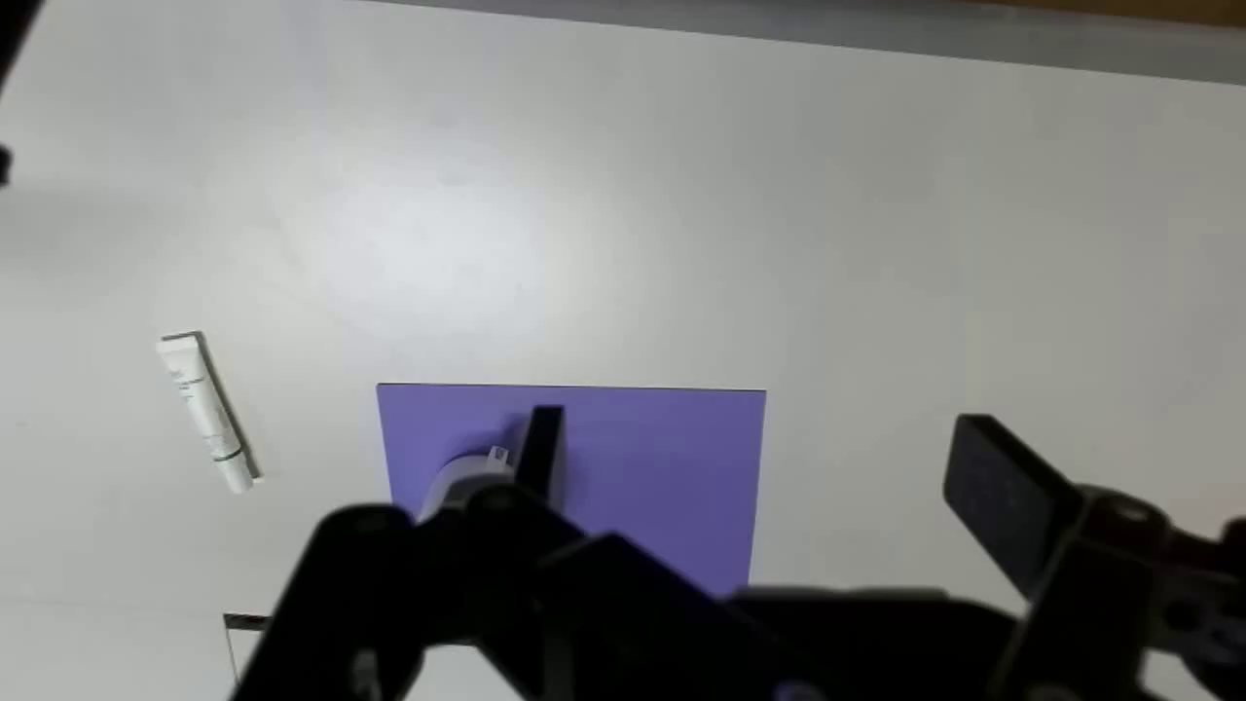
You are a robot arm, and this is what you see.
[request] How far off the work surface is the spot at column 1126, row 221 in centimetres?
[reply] 0.0 cm
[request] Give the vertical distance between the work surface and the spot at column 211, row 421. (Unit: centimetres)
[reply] 1.7 cm
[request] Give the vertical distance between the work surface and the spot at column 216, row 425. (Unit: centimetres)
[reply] 1.6 cm
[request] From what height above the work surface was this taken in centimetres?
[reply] 52.7 cm
